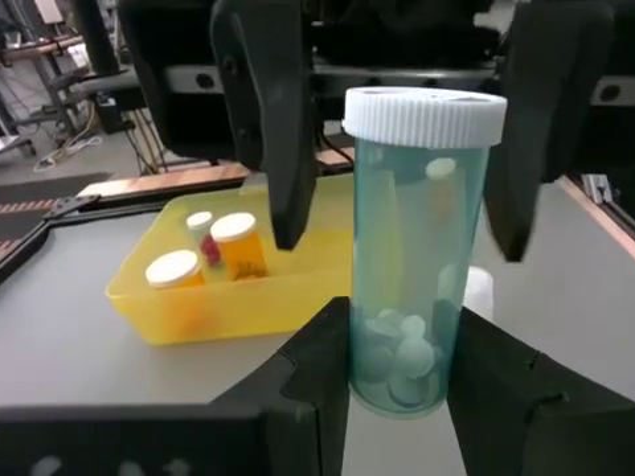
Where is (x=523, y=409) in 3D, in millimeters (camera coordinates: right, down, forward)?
(29, 24, 58)

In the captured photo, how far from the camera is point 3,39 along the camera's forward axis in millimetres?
3687

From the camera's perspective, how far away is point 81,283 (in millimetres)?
515

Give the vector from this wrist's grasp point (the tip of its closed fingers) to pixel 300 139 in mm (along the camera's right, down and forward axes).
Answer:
(-24, -45, 2)

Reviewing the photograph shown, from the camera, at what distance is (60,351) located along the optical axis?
42.4cm

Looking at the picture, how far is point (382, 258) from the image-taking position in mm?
78

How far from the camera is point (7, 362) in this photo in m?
0.423

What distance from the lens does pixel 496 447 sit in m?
0.067

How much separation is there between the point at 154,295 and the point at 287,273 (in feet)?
0.463

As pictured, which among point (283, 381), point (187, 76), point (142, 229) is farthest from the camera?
point (142, 229)

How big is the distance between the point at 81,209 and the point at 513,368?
0.730 m

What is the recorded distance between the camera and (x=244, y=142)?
14.8cm

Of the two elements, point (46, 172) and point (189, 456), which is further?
point (46, 172)

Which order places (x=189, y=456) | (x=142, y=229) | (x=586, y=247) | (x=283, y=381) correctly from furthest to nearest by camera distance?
1. (x=142, y=229)
2. (x=586, y=247)
3. (x=283, y=381)
4. (x=189, y=456)

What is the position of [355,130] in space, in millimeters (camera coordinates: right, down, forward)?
(7, -18, 73)

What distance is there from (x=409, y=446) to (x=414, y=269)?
24.2 centimetres

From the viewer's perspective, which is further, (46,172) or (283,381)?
(46,172)

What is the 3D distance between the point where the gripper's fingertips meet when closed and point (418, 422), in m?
0.216

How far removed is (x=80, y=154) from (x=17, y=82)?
2.922 ft

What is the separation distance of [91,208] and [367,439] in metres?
0.578

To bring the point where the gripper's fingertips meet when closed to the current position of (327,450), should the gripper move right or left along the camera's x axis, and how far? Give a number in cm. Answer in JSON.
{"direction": "left", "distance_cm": 1.9}

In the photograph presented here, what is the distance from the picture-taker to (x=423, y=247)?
75 mm

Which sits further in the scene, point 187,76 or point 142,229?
point 142,229

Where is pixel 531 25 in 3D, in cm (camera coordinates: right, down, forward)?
(5.8, -5.7, 11.1)

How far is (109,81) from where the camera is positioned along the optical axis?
868mm

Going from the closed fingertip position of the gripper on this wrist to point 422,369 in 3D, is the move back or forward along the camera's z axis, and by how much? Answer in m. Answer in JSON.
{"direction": "back", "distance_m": 0.025}

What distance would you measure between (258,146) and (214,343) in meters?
0.284
